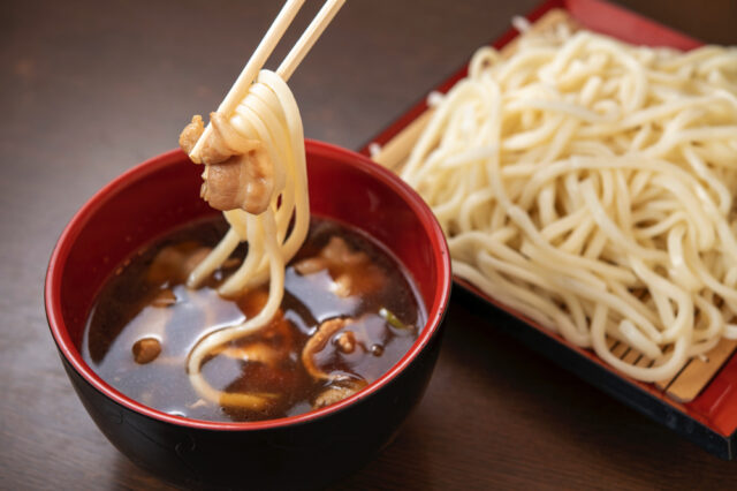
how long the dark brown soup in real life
The longest side of the dark brown soup is approximately 0.110 metres.
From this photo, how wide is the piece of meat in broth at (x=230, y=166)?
For the piece of meat in broth at (x=230, y=166), the width is 0.023 metres.
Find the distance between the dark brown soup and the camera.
Looking through the camera, the dark brown soup is about 0.395 metres away.
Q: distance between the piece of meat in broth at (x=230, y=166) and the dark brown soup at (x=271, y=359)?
A string stretched from the piece of meat in broth at (x=230, y=166) to the dark brown soup at (x=271, y=359) would measure 0.066 metres.
